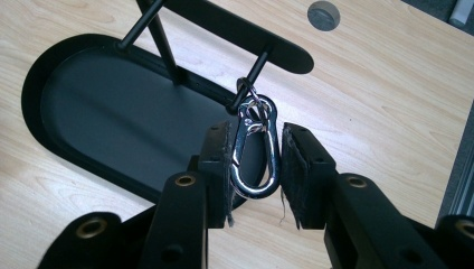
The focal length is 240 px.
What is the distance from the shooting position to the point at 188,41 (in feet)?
1.090

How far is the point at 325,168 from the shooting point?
0.243 feet

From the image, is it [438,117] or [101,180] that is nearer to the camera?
[101,180]

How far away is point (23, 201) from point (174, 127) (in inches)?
7.64

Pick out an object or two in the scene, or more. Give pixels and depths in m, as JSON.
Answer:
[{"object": "silver clip", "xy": [256, 154], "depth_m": 0.313}]

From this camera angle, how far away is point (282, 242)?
299 millimetres

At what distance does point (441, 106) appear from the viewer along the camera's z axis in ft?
1.140

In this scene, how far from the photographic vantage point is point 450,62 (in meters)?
0.361

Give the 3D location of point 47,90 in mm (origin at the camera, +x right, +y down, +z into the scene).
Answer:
(-240, -57, 306)

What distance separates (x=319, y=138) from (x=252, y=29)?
234mm

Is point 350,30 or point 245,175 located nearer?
point 245,175

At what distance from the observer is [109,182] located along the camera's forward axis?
0.295m

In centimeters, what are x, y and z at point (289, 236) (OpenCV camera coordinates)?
(6.6, 12.7, 30.1)

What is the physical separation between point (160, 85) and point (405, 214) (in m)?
0.365

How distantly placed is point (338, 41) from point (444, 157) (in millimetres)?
219

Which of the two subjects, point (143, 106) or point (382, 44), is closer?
point (143, 106)

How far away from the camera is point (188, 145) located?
30.8 centimetres

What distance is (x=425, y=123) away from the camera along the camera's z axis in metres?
0.341
